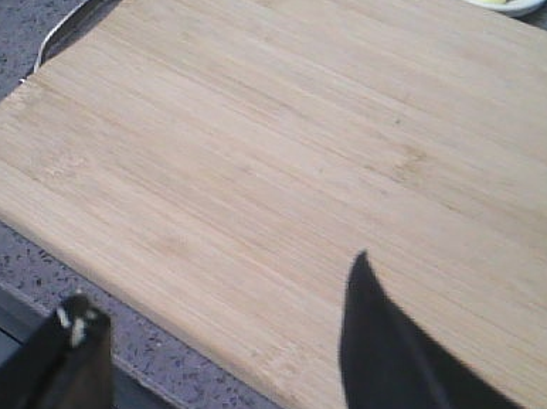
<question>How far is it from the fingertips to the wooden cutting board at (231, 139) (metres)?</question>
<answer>0.219</answer>
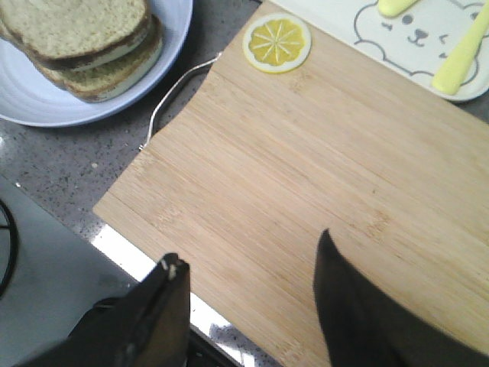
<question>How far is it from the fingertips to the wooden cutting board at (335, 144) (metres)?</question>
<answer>0.207</answer>
